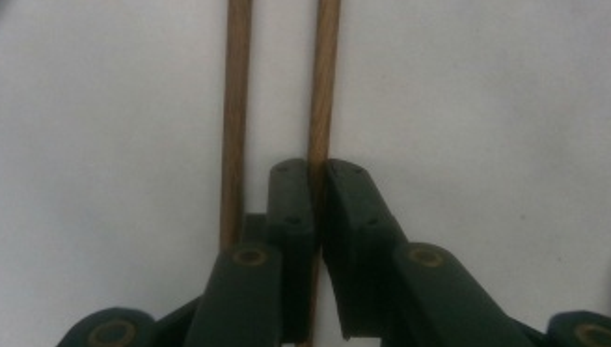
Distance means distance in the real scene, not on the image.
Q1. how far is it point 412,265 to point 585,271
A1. around 8.0 cm

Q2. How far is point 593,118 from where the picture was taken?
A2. around 11.0 cm

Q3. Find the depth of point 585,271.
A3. around 11.5 cm

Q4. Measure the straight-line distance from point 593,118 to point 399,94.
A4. around 5.1 cm

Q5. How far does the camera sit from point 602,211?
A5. around 11.3 cm

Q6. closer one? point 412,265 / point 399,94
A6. point 412,265

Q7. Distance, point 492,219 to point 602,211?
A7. around 2.9 cm

